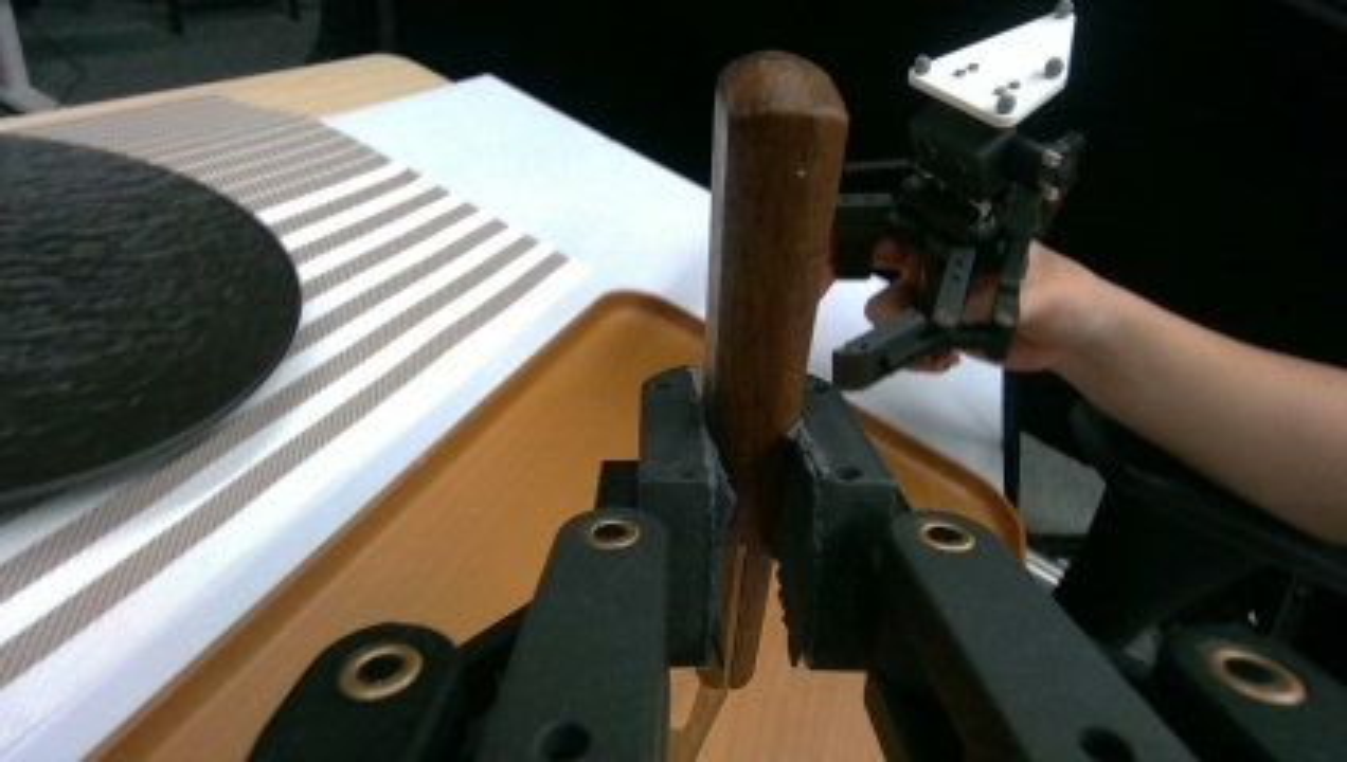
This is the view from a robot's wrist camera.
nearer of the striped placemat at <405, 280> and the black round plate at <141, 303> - The black round plate.
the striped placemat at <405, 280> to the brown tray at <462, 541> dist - 6.6 inches.
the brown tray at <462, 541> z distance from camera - 10.2 inches.
